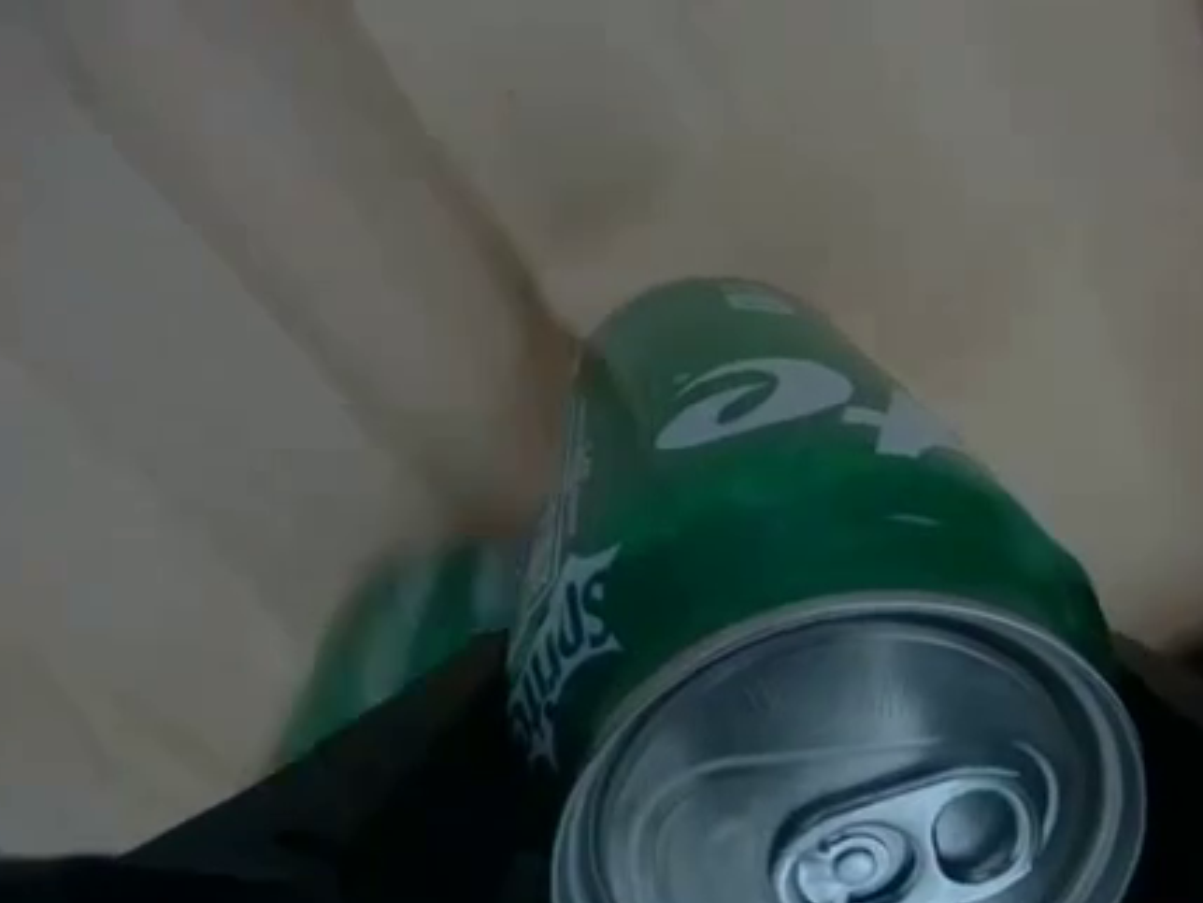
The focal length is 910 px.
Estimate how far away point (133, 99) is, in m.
0.157
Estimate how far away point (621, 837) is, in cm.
7.6
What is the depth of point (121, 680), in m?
0.208
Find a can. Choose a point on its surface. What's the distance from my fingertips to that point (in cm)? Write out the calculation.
Where the fingertips would meet: pixel (790, 663), depth ≈ 10.9 cm
Can: pixel (817, 713), depth ≈ 7.5 cm
Forward = object depth − fingertip depth = 7.5 − 10.9 = -3.4 cm
Right of the fingertips ≈ -0.1 cm
Down from the fingertips ≈ -0.2 cm
Distance = √(forward² + right² + down²) = √((-3.4)² + (-0.1)² + (-0.2)²) = 3.4 cm
